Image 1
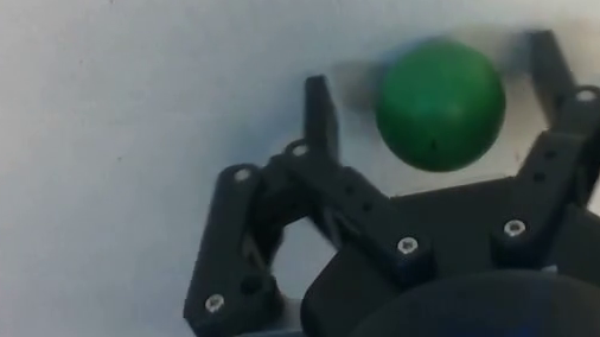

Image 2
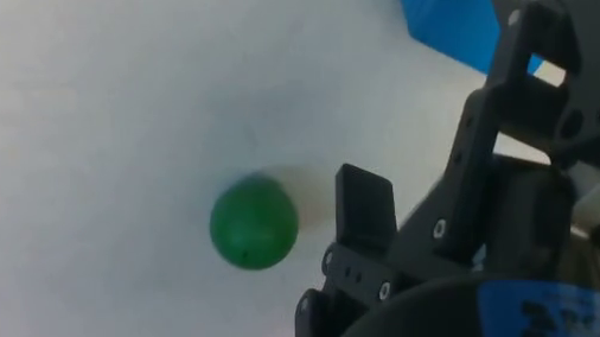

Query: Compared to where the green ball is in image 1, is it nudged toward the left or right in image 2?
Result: left
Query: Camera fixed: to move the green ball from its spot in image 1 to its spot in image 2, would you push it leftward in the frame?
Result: yes
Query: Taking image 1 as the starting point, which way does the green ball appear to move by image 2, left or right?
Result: left
